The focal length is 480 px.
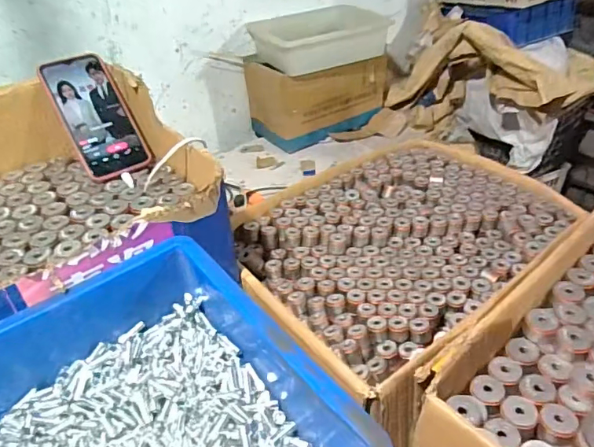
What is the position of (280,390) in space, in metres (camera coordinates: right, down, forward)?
(-0.014, 0.145, 0.422)

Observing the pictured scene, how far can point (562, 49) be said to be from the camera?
68.17 inches

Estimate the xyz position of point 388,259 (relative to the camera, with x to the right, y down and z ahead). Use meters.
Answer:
(0.123, 0.048, 0.652)

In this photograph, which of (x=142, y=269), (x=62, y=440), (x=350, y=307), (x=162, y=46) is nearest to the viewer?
(x=62, y=440)

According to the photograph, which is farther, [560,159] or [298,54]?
[560,159]

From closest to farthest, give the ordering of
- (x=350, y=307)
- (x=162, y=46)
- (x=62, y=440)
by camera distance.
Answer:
(x=62, y=440)
(x=350, y=307)
(x=162, y=46)

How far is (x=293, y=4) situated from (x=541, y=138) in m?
0.91

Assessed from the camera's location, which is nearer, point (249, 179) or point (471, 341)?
point (471, 341)

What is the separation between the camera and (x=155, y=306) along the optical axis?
1.626 feet

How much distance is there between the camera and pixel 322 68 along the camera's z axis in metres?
1.25

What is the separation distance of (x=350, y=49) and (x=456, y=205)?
0.72 m

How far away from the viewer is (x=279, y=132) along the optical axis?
1315 mm

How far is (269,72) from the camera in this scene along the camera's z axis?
4.088 feet

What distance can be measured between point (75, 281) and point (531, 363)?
483 mm

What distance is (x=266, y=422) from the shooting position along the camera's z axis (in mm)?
408

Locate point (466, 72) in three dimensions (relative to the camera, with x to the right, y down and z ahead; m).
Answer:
(0.575, -0.511, 1.647)

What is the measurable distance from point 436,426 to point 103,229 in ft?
1.26

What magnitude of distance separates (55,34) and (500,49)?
1090mm

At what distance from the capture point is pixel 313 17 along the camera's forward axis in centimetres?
121.6

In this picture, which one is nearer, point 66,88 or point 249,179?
point 66,88

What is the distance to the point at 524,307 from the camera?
0.55 m

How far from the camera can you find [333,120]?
1369 mm

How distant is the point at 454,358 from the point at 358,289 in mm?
169
